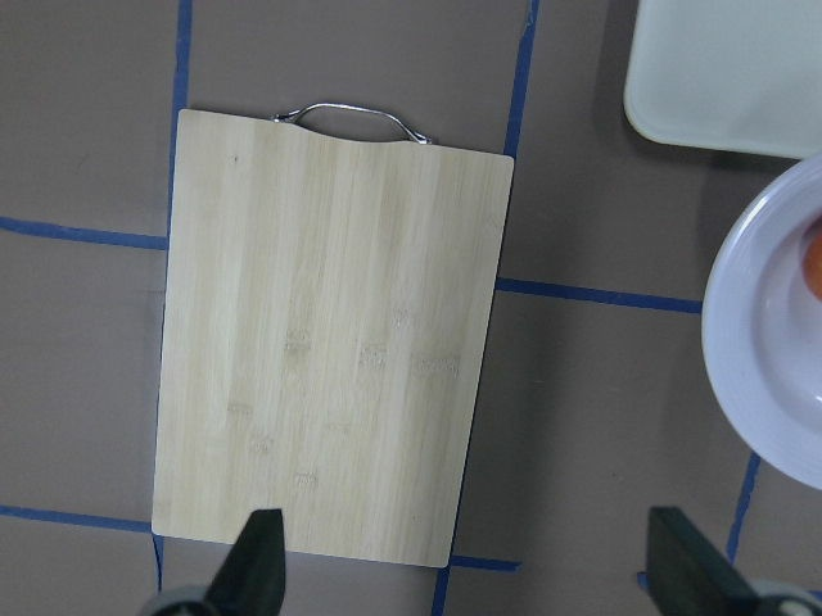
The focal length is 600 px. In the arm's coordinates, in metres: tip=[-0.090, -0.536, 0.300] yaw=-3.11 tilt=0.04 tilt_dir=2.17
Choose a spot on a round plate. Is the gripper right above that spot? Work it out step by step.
Round plate: pixel (760, 311)
Going straight down, the gripper lands at: (424, 328)
Offset right in the picture ≈ 0.249 m
Offset up in the picture ≈ 0.009 m
Picture right, in the arm's axes = (cos(yaw), sin(yaw)) = (cos(-3.11), sin(-3.11)) = (-1.000, -0.032)
Picture up, in the arm's axes = (-sin(yaw), cos(yaw)) = (0.032, -1.000)
Move = offset right × picture right + offset up × picture up = 0.249 × (-1.000, -0.032) + 0.009 × (0.032, -1.000) = (-0.249, -0.017) m
Target = tip + move = (-0.090, -0.536) + (-0.249, -0.017) = (-0.339, -0.553) m
Length of the move = √((-0.249)² + (-0.017)²) = 0.250 m
Lined up (within 0.02 m)? 0.250 ≥ 0.02, so no
